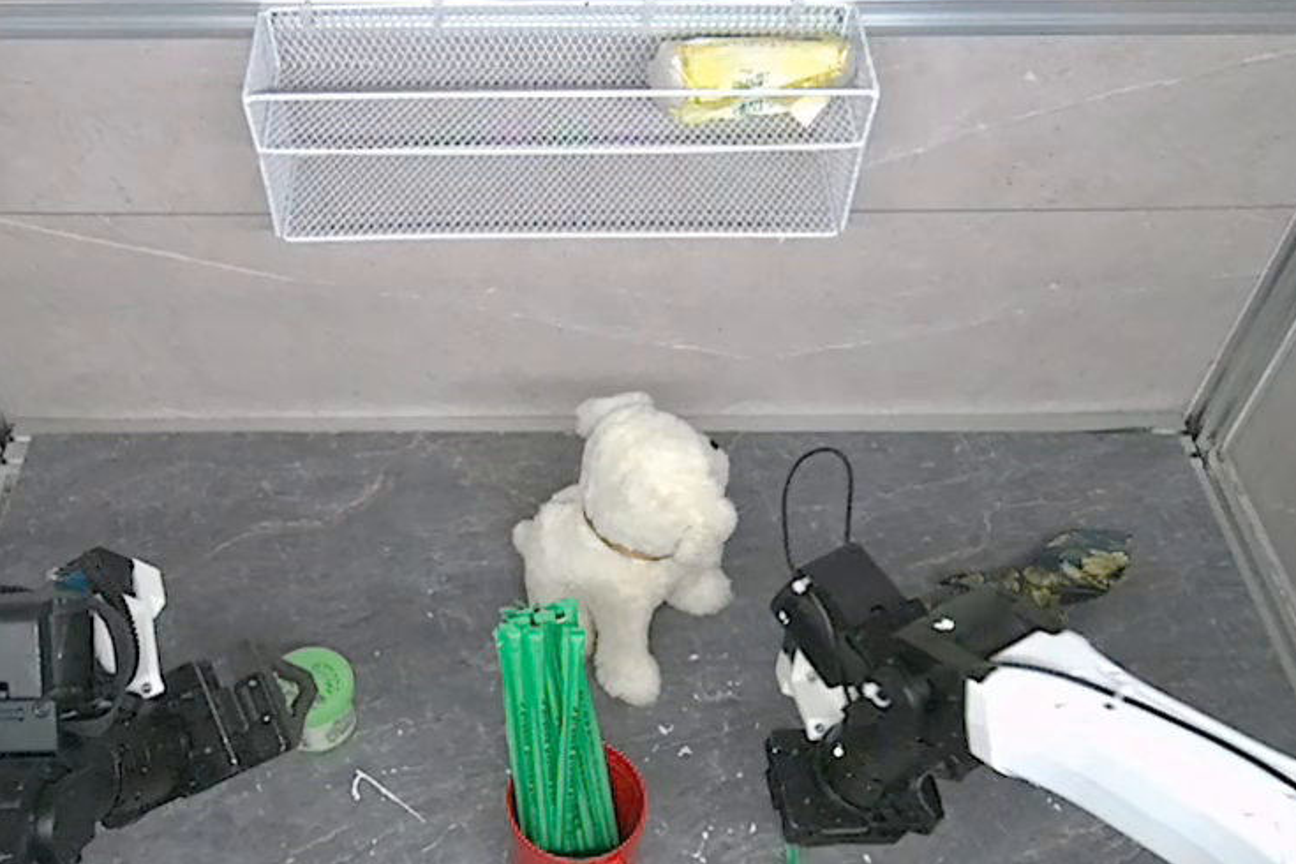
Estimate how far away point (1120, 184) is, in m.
1.076
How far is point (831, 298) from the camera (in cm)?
115.8
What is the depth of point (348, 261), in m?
1.124
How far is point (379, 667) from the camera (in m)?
1.065
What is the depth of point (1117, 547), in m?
1.093
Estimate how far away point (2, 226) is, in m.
1.101
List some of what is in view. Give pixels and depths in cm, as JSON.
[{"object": "white wire mesh basket", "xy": [734, 120], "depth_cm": 90.9}, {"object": "green straw bundle", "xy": [566, 790], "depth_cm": 86.3}, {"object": "small green lidded jar", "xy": [332, 704], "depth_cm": 99.1}, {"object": "camouflage cloth pouch", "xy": [1074, 566], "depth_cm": 107.3}, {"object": "white plush dog", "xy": [642, 533], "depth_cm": 94.5}]
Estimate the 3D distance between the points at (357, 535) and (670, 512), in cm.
34.4
